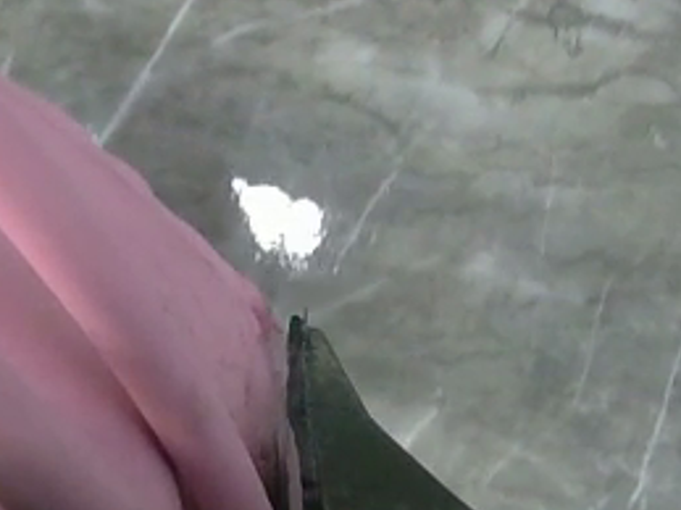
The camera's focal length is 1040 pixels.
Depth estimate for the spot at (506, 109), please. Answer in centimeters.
27.9 cm
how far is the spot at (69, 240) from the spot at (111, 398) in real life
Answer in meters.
0.012 m
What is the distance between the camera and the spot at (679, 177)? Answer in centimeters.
27.3 cm
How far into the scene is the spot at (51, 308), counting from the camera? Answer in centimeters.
7.6 cm
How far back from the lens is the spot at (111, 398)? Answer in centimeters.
7.8 cm
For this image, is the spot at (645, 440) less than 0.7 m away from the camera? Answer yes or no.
yes
